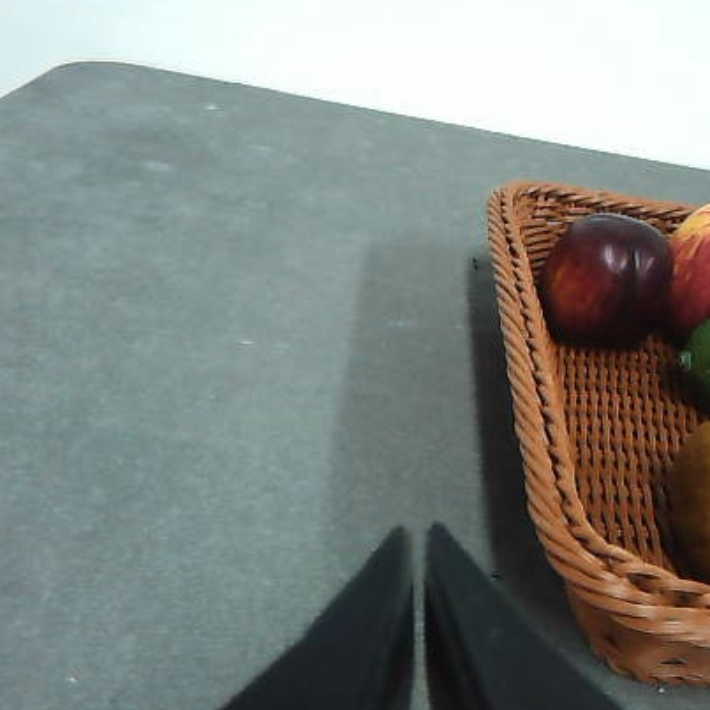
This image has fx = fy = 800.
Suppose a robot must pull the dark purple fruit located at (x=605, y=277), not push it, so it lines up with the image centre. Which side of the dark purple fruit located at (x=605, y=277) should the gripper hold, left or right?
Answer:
Left
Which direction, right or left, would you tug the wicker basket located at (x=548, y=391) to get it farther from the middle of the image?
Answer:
Right
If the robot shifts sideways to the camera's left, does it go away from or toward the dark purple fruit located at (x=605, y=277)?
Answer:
Away from
